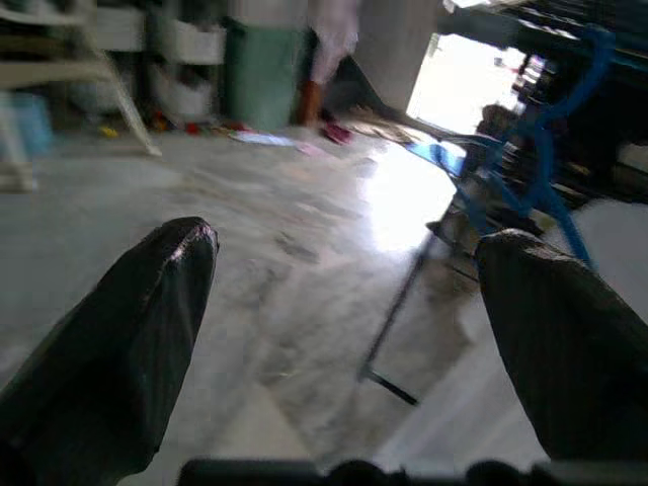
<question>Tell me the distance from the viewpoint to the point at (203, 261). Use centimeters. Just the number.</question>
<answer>9.0</answer>
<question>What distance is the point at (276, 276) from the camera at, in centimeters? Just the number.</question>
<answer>127.8</answer>
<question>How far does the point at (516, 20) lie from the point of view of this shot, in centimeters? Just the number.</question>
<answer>32.4</answer>
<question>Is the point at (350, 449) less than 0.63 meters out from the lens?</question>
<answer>nope</answer>
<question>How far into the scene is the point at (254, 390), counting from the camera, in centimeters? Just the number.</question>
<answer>95.0</answer>
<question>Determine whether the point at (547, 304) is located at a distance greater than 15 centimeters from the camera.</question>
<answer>nope</answer>
